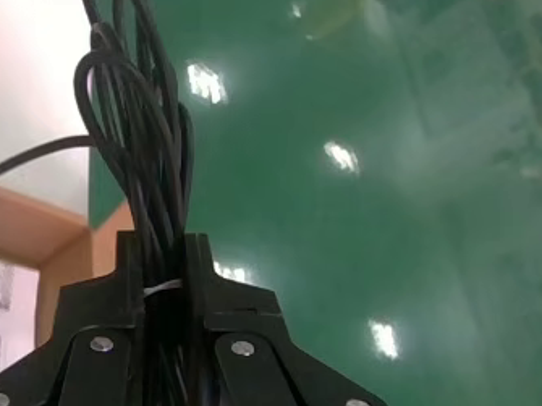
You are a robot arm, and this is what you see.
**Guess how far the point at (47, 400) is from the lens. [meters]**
Roughly 0.100 m.

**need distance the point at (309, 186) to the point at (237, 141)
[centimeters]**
I'd say 28.5 cm.

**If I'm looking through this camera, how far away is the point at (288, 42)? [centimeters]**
Estimated at 248.0 cm.

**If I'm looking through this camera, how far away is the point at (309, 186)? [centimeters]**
The point at (309, 186) sits about 216.4 cm away.

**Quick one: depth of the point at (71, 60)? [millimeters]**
About 492 mm.

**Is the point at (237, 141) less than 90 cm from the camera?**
no

